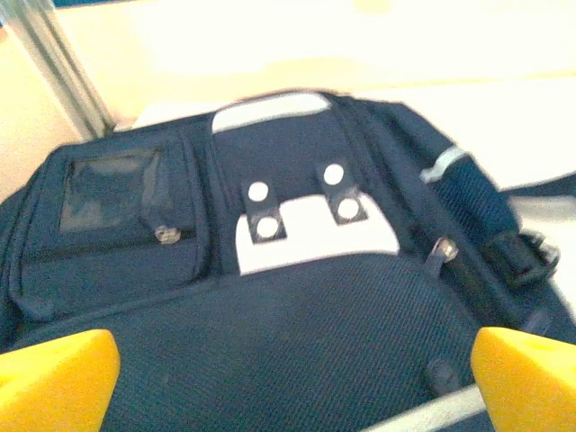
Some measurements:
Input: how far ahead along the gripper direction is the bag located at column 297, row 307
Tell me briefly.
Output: Still 8.0cm.
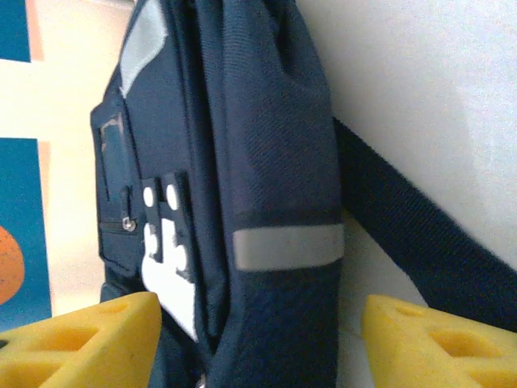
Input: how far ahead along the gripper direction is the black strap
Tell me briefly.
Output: Still 1.8cm.
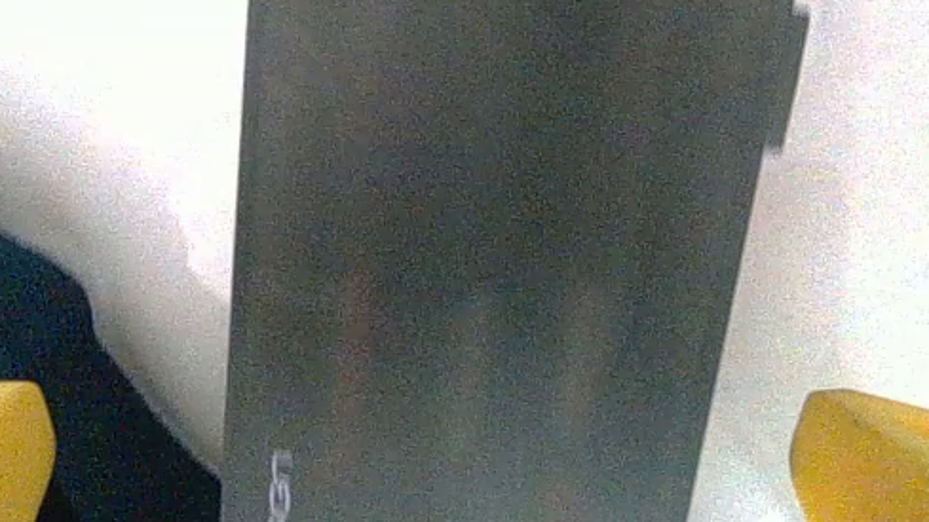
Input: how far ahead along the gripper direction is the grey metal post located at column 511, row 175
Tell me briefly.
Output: Still 1.5cm.
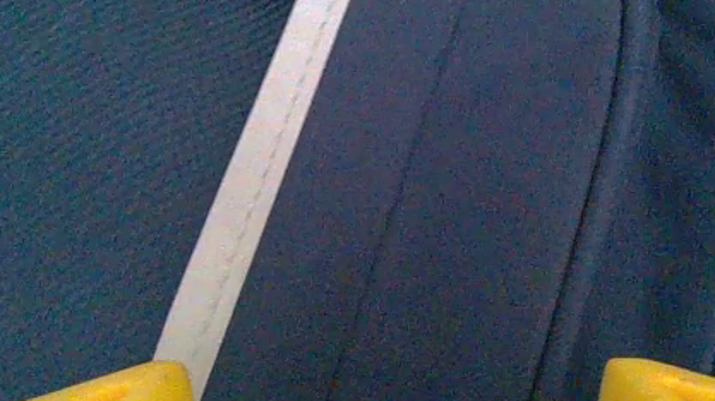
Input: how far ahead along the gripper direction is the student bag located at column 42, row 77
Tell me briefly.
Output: Still 4.8cm.
